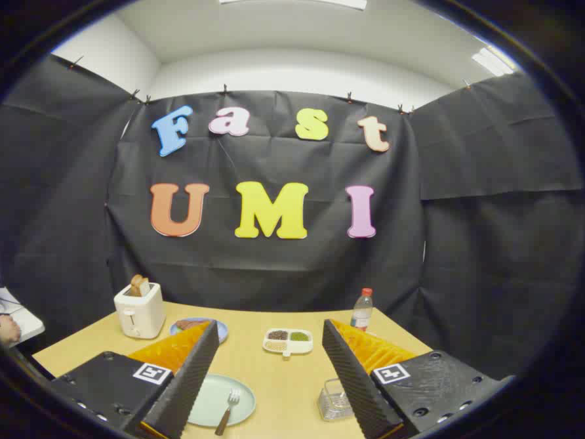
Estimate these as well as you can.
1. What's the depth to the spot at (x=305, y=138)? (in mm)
About 1073 millimetres
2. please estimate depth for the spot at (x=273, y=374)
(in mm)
About 405 millimetres
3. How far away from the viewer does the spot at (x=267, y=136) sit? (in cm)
About 104.9 centimetres
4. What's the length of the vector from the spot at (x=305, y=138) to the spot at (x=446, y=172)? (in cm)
About 80.1 centimetres
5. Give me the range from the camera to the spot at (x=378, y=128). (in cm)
About 110.5 centimetres
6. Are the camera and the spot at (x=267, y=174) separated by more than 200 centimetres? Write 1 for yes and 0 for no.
0
